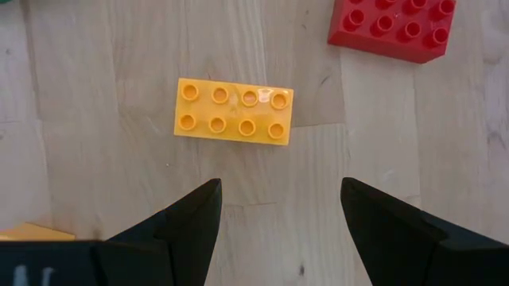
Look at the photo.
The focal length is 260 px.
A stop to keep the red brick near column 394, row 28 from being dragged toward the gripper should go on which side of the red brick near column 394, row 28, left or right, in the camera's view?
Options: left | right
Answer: left
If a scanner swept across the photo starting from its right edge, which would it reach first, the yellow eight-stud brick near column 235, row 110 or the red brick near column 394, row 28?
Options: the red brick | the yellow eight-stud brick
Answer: the red brick
